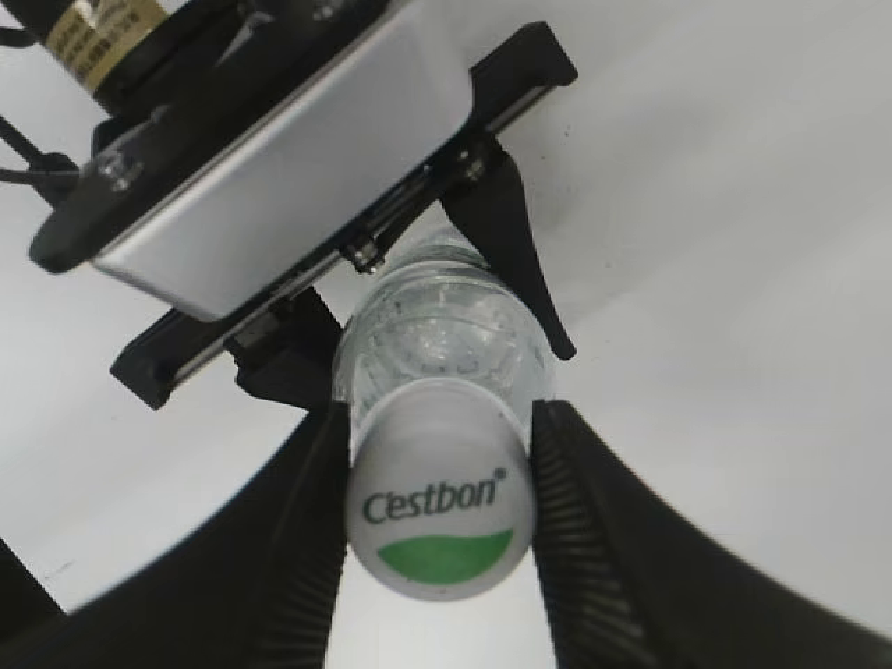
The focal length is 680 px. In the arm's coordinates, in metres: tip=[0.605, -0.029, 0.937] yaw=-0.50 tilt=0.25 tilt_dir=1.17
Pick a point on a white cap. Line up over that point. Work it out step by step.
White cap: at (439, 508)
Where the gripper would land: (443, 452)
Error right in the picture ≈ 0.000 m
Error up in the picture ≈ 0.000 m
Picture right, in the arm's axes = (cos(yaw), sin(yaw)) = (cos(-0.50), sin(-0.50)) = (0.878, -0.479)
Picture up, in the arm's axes = (-sin(yaw), cos(yaw)) = (0.479, 0.878)
Move = error right × picture right + error up × picture up = 0.000 × (0.878, -0.479) + 0.000 × (0.479, 0.878) = (0.000, 0.000) m
Goal = tip + move = (0.605, -0.029) + (0.000, 0.000) = (0.605, -0.029) m
Length of the move = √(0.000² + 0.000²) = 0.000 m
Already lined up (within 0.02 m)? 0.000 < 0.02, so yes
